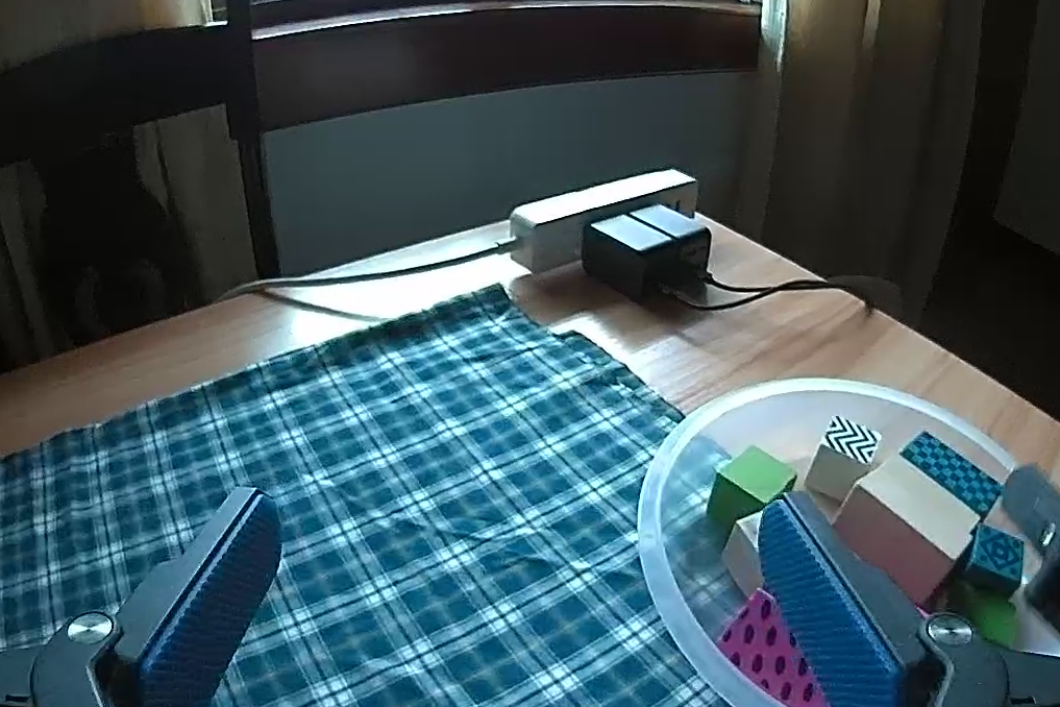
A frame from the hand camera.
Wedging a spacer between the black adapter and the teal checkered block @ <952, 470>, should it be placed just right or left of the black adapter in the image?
Right
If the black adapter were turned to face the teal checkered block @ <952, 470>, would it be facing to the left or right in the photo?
Right
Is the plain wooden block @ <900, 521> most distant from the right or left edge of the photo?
Left
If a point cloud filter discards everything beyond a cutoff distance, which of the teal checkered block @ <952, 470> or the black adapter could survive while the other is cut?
The teal checkered block
